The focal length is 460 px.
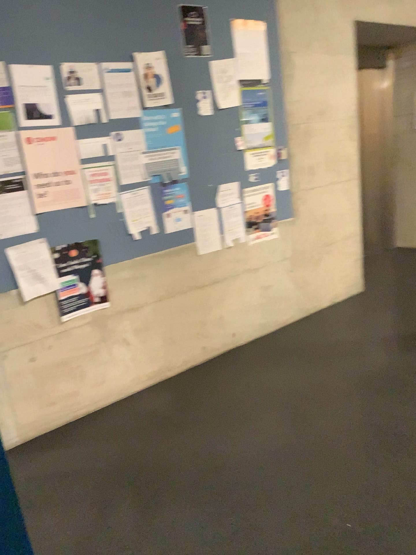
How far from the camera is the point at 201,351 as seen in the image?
3225 millimetres

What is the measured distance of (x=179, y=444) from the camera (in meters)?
2.37

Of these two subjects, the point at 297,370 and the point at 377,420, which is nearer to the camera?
the point at 377,420

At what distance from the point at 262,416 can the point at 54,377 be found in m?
1.19

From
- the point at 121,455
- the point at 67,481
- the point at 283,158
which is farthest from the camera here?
the point at 283,158

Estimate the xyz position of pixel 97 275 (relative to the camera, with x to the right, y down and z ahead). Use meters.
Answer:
(-0.64, 0.02, 2.69)

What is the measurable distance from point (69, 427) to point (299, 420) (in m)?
1.29

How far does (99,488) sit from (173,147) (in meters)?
1.93

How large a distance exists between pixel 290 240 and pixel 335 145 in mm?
888

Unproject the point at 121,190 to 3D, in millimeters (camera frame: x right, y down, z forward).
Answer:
(-502, -472, 2703)

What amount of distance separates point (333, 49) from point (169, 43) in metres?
1.49

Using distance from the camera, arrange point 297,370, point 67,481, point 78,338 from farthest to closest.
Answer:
point 297,370 > point 78,338 > point 67,481

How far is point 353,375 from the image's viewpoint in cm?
284

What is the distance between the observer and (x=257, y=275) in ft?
11.3

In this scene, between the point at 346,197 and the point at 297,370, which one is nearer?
the point at 297,370

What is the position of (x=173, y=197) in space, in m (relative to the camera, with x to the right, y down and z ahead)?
(-0.21, -0.47, 2.92)

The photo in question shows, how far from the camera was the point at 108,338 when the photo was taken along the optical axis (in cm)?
279

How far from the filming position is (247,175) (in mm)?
3240

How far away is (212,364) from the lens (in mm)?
3201

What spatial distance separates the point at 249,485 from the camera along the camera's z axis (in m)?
2.02

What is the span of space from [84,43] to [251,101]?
47.1 inches

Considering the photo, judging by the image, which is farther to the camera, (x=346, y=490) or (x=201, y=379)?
(x=201, y=379)

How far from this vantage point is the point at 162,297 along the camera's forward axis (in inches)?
117
